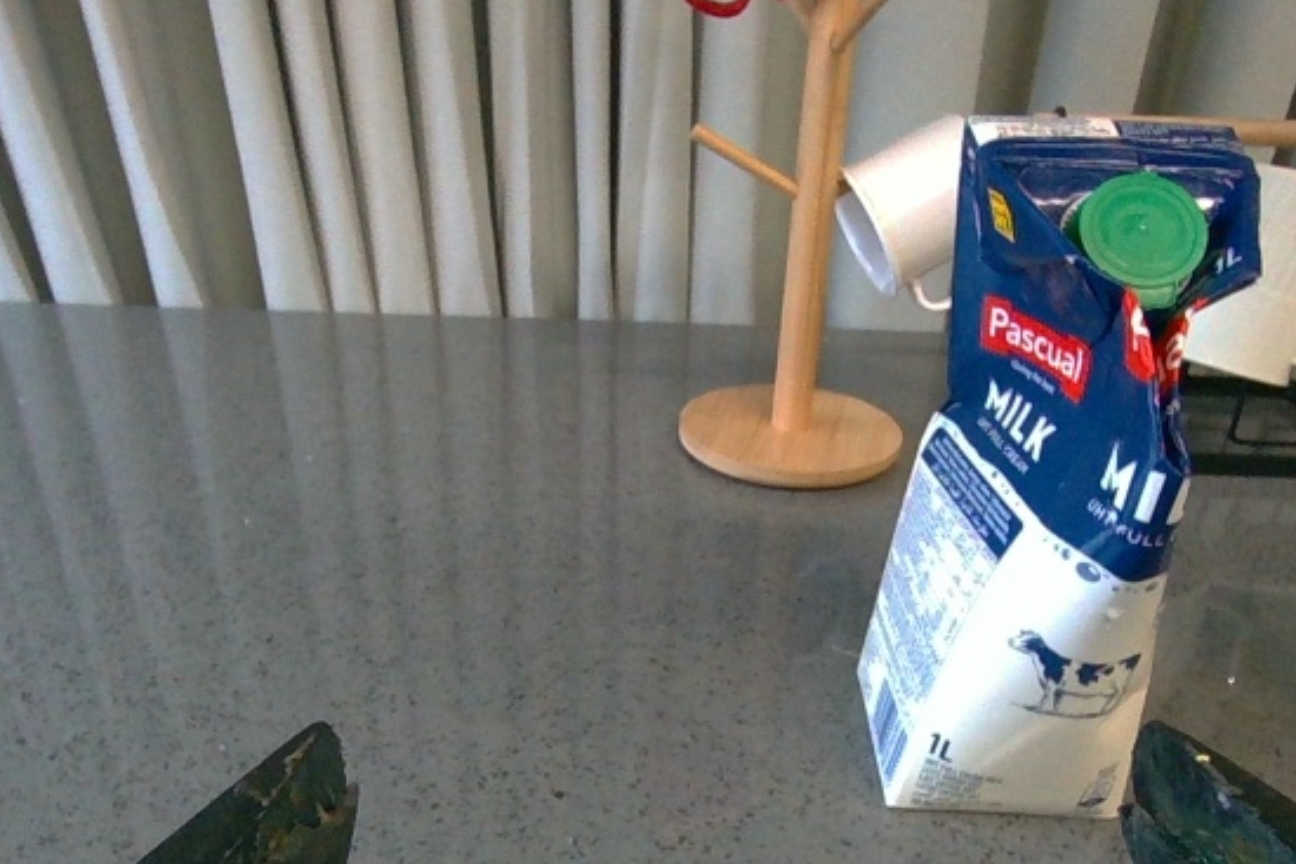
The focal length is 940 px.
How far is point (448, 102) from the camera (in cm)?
66.0
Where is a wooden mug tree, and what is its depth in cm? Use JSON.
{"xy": [788, 432], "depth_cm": 53.1}
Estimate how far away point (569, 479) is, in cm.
50.0
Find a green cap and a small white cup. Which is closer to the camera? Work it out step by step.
Green cap: pixel (1139, 224), depth ≈ 21.9 cm
Small white cup: pixel (898, 208), depth ≈ 45.2 cm
Comparison: 21.9 < 45.2
Answer: green cap
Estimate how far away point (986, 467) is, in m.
0.271
